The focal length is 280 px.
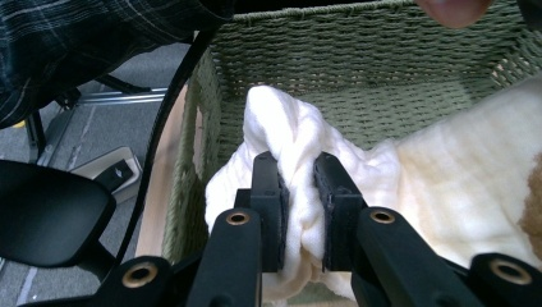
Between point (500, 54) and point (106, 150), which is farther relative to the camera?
point (106, 150)

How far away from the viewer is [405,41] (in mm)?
334

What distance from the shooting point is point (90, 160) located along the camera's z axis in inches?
43.27

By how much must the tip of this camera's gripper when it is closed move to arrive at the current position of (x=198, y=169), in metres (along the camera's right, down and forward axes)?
(-0.074, 0.008, 0.141)

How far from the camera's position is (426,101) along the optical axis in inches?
14.39

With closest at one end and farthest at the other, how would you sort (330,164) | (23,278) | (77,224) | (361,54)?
(330,164) < (77,224) < (361,54) < (23,278)

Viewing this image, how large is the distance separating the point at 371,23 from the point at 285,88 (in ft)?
0.420

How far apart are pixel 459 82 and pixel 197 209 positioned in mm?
386

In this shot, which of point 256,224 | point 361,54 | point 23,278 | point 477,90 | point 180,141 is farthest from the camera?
point 23,278

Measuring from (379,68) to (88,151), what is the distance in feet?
3.872

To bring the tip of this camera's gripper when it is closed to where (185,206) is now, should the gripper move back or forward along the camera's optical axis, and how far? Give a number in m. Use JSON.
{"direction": "forward", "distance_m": 0.085}

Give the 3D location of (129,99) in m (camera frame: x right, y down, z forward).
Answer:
(-0.655, -0.252, 1.289)

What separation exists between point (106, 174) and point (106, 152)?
10.0cm

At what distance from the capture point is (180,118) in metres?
0.369

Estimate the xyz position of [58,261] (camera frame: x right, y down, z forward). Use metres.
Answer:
(-0.192, 0.098, 0.249)

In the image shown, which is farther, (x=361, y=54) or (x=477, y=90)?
(x=477, y=90)

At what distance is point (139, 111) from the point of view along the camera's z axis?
1.246 metres

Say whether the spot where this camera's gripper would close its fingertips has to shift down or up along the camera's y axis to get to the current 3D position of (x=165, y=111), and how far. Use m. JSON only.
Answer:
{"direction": "up", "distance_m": 0.044}

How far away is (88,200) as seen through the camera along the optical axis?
0.279m

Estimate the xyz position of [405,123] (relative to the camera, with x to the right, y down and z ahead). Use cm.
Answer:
(17.0, -3.7, 34.7)

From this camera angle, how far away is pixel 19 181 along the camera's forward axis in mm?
283

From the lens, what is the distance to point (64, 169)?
3.578 ft

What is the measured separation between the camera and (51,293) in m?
0.821

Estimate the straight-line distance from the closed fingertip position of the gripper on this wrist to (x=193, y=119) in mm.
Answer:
148

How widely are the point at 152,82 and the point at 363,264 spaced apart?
1.490 meters

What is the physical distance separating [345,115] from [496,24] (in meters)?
0.202

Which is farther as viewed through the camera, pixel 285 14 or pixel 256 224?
pixel 285 14
